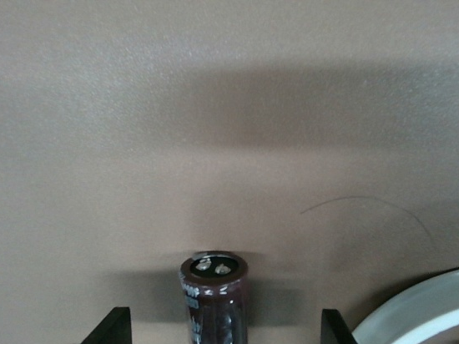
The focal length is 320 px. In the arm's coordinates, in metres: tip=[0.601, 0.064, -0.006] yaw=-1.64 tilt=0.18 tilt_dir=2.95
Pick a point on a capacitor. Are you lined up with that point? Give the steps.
Capacitor: at (213, 321)
Spot straight below the gripper: (226, 326)
Offset right in the picture: about -0.002 m
Offset up in the picture: about 0.021 m
Picture right, in the arm's axes = (cos(yaw), sin(yaw)) = (cos(-1.64), sin(-1.64)) = (-0.069, -0.998)
Picture up, in the arm's axes = (-sin(yaw), cos(yaw)) = (0.998, -0.069)
Move = offset right * picture right + offset up * picture up = -0.002 * (-0.069, -0.998) + 0.021 * (0.998, -0.069) = (0.021, 0.001) m
New position = tip + move = (0.601, 0.064) + (0.021, 0.001) = (0.622, 0.065) m
Distance to move = sqrt(0.021^2 + 0.001^2) = 0.021 m
Lined up (within 0.02 m)? 0.021 >= 0.02, so no
